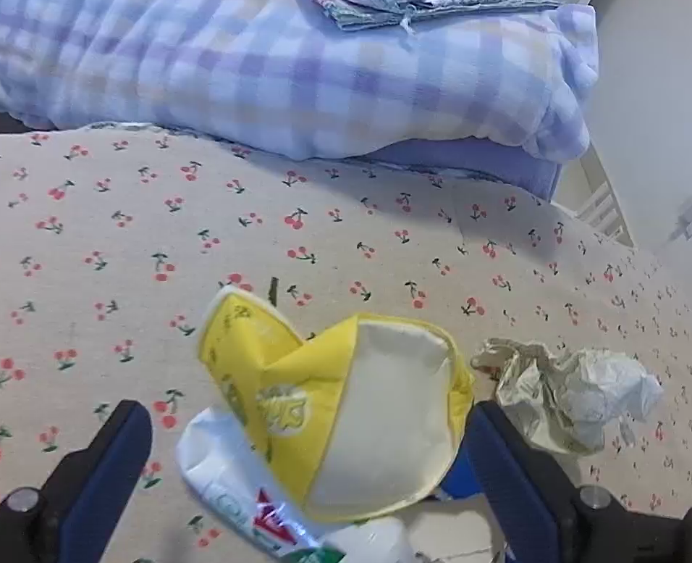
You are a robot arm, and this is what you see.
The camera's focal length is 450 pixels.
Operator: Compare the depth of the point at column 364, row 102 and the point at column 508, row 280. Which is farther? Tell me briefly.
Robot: It would be the point at column 508, row 280.
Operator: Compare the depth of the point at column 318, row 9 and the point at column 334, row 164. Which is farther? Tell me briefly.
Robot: It would be the point at column 334, row 164.
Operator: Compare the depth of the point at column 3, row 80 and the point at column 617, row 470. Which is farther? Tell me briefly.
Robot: It would be the point at column 3, row 80.
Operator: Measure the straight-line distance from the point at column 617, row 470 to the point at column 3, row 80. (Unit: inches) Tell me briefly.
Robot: Estimated: 24.7 inches.
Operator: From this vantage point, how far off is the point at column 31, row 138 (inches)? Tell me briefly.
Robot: 9.8 inches, roughly.
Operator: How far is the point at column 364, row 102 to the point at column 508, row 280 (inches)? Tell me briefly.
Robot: approx 6.5 inches
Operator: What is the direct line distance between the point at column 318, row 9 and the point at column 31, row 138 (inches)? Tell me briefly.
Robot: Approximately 8.8 inches.
